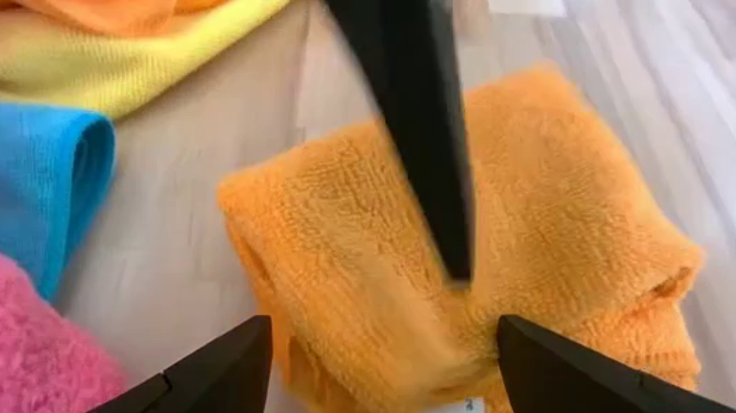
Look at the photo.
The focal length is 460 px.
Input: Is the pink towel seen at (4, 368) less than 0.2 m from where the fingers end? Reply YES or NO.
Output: YES
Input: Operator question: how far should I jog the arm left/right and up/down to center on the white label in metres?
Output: right 0.019 m and down 0.021 m
